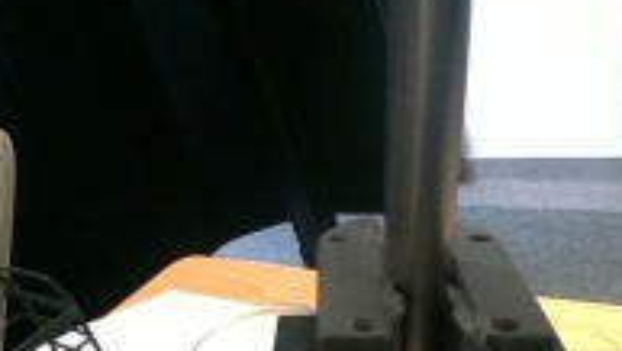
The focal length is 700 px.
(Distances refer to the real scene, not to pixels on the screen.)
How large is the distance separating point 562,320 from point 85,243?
1.120 m

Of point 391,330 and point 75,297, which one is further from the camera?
point 75,297

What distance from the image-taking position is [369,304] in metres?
0.083

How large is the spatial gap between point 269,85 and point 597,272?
82.2 centimetres

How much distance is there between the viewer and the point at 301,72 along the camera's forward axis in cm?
151.9

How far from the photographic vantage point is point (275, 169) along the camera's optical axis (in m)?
1.651

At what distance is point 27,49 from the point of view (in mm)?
1283

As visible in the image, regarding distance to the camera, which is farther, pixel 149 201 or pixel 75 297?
pixel 149 201

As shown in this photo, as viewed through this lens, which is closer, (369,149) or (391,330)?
(391,330)

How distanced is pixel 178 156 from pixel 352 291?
4.843 feet

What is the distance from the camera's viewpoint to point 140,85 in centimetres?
146.3

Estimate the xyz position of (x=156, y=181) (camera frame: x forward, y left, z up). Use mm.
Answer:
(1495, 323, -16)

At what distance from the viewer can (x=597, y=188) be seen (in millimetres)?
1785

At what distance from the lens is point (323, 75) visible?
149.9cm

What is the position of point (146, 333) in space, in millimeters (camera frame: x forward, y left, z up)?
(547, 128, -125)

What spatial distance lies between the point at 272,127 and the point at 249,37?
0.205 m

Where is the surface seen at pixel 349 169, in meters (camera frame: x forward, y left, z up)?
(1.598, -0.090, 0.012)

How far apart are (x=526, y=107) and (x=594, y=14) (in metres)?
0.314

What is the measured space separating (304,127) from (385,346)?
151.5 centimetres

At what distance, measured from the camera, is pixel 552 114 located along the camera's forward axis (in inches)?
71.63

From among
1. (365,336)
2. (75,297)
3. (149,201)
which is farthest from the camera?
(149,201)

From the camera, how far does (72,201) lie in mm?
1348

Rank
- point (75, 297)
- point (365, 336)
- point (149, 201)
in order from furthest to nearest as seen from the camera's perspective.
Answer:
point (149, 201) → point (75, 297) → point (365, 336)
